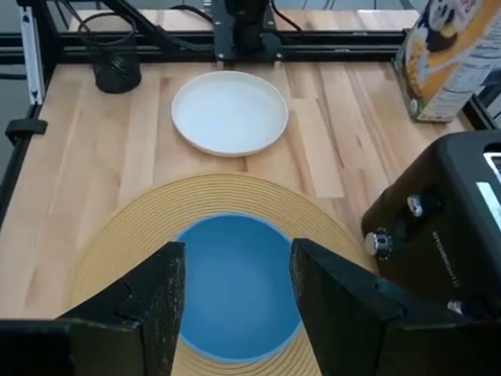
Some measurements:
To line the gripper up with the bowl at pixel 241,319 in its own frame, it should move 0.023 m to the right and 0.198 m down.
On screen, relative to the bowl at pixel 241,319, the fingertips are higher.
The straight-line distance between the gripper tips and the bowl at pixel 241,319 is 0.276 m.
